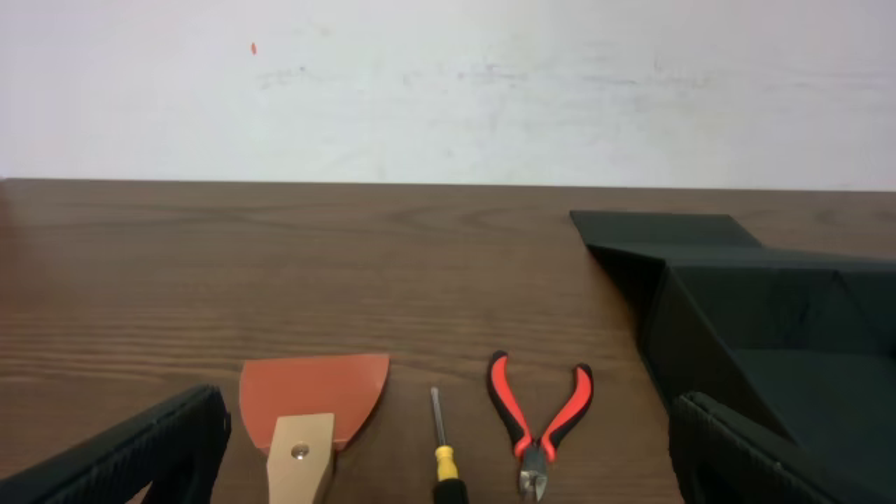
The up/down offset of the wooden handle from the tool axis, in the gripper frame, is 143 millimeters down.
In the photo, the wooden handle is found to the left of the gripper.
